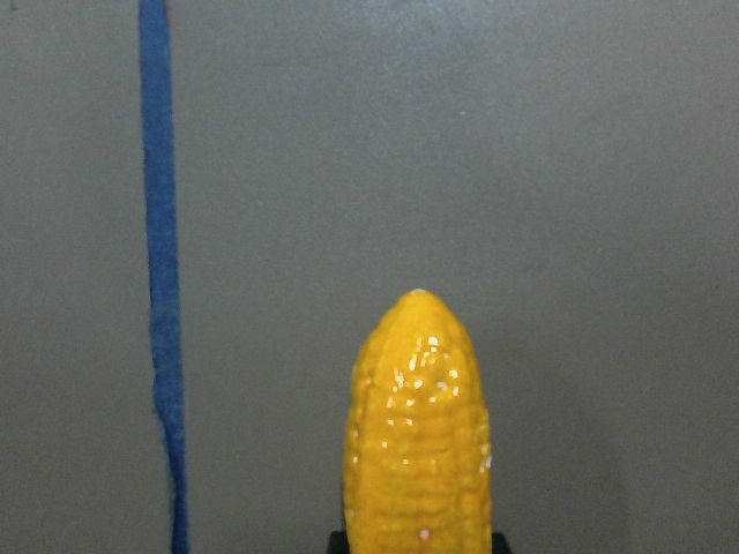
Q1. If I'm looking through this camera, how far away is the surface at (636, 171)?
1) 16.5 cm 2) 8.3 cm
A1. 1

Q2. Where along the depth axis is the surface at (76, 232), counting from the camera?
1) 8.0 cm 2) 36.3 cm 3) 17.0 cm 4) 3.8 cm
A2. 3

Q3. Need depth of the surface at (631, 91) from the camera.
1) 130.7 cm 2) 32.8 cm 3) 65.5 cm 4) 16.5 cm
A3. 4

Q4. Let me check the distance from the surface at (46, 218) to the surface at (76, 232).
A4. 1.1 cm

